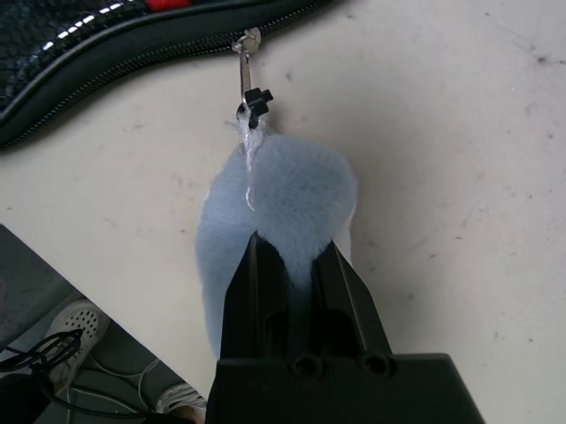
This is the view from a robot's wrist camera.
closer to camera (the small metal clasp at (247, 74) vs the point at (393, 217)) = the small metal clasp at (247, 74)
closer to camera (the point at (184, 303) vs the point at (164, 18)) = the point at (164, 18)
the small metal clasp at (247, 74) ↔ the point at (184, 303) distance = 12.1cm
the point at (388, 154) z-depth = 17.5cm
the point at (65, 114) depth = 16.4cm
the point at (372, 47) observed depth = 16.3cm
